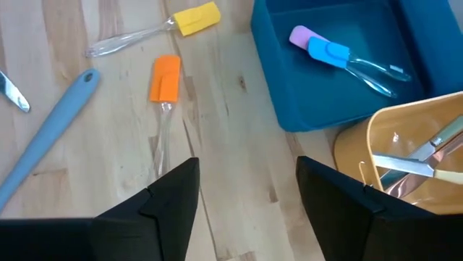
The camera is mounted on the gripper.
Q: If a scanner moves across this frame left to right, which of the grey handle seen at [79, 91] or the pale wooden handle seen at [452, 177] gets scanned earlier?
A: the grey handle
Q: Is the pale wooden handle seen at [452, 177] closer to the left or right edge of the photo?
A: right
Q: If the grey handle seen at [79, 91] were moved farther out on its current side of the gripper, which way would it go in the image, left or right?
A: left
